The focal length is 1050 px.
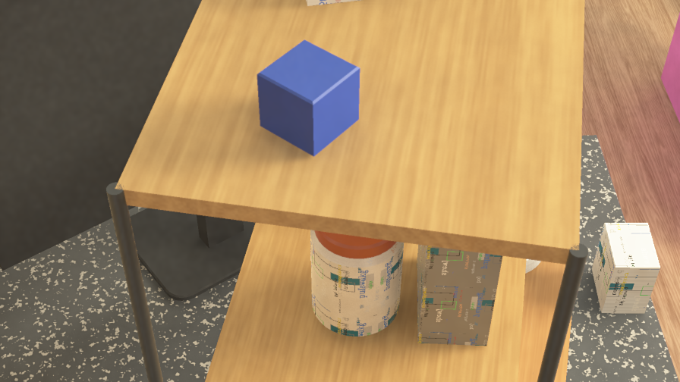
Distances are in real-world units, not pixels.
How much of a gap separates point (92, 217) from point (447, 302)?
0.566m

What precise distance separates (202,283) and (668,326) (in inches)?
50.70

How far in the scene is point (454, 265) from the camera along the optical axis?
82.2 centimetres

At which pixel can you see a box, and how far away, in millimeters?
(625,267), 1270 millimeters

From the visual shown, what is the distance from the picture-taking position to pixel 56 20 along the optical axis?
1.065m

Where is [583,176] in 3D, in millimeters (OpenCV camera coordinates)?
(350, -20, 1508)

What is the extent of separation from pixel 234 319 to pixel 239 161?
342 mm

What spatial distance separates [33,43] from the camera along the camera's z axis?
1.064 m

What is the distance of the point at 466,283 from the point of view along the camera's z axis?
0.836 metres

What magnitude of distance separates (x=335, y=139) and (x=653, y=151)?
2.194 metres

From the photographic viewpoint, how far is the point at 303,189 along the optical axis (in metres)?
0.584

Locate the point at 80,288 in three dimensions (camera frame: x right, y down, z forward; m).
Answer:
(-0.336, 0.127, 1.359)

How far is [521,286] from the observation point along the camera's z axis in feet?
3.091

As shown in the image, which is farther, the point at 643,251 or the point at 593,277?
the point at 593,277

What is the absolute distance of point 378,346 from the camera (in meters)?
0.895

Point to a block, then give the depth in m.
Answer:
(309, 97), 0.576 m

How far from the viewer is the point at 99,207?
49.65 inches

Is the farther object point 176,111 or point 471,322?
point 471,322

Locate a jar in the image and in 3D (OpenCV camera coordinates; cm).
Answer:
[355, 282], at (1.3, 7.4, 84.3)

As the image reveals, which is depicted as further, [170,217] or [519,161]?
[170,217]
